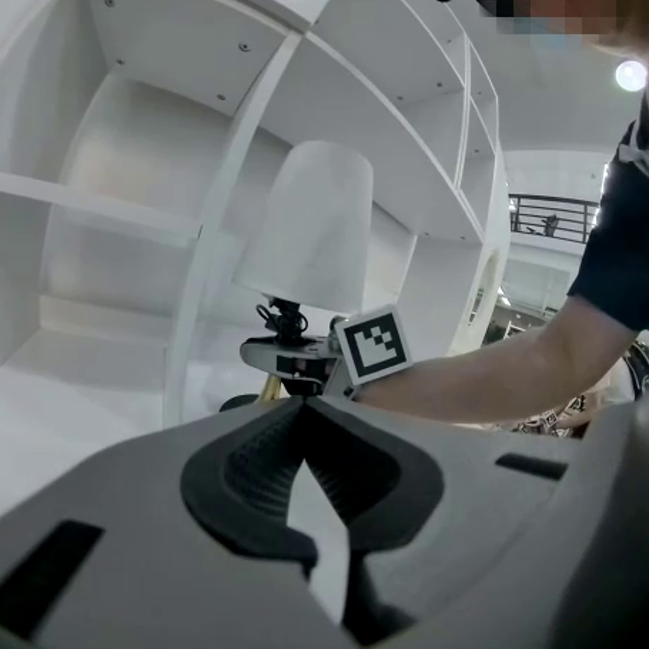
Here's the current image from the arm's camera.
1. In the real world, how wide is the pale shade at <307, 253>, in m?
0.108 meters
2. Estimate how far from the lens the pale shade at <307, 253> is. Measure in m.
0.196 meters
